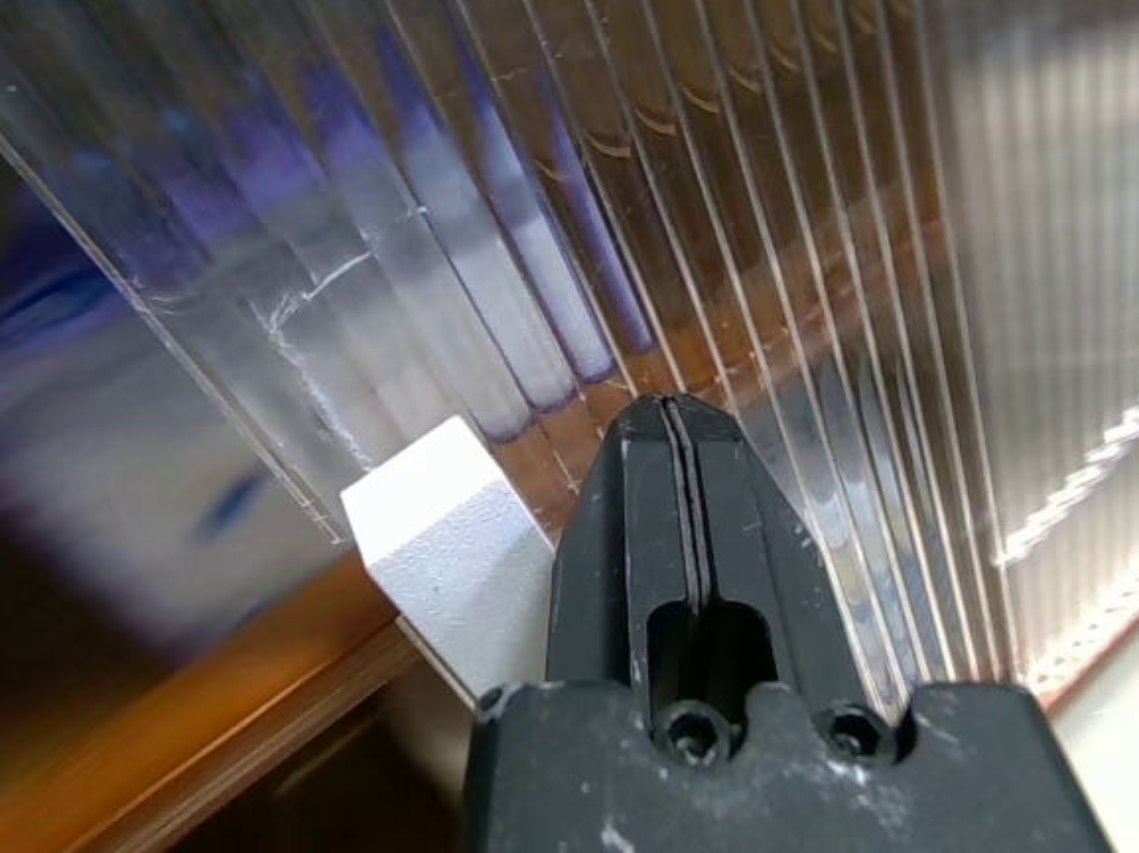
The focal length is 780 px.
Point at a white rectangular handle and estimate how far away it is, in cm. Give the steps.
Location: (448, 546)
Opposite edges: (400, 610), (534, 519)
Size in the image = sqrt((534 - 400)^2 + (610 - 519)^2) = 162 px
True size: about 1.9 cm
Distance from the camera = focal length * true size / size in the image = 780 * 1.9 / 162 = 9.1 cm
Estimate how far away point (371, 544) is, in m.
0.09
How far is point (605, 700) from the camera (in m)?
0.06
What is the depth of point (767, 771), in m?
0.06
